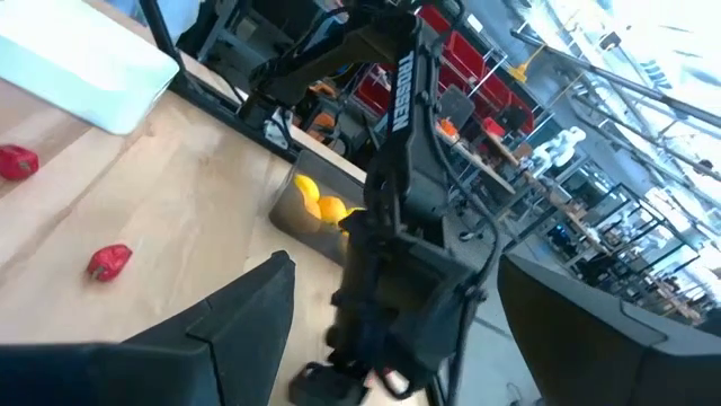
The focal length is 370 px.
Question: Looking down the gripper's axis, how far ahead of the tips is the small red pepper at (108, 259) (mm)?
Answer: about 194 millimetres

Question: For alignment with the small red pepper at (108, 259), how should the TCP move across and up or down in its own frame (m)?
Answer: left by 0.242 metres; down by 0.106 metres

